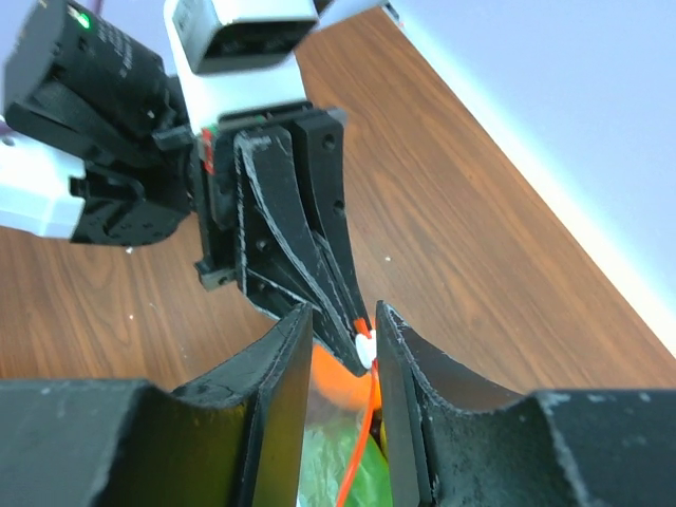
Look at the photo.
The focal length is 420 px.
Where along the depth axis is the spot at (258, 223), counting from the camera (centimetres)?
I'd say 20.5 centimetres.
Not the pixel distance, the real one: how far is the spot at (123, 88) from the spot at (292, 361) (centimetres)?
roughly 18.4 centimetres
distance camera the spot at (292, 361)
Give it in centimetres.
9.3 centimetres from the camera.
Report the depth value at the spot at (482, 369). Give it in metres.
Looks like 0.438 metres.
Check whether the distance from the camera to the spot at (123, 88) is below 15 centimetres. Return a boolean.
False
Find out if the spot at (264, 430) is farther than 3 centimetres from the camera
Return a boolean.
True
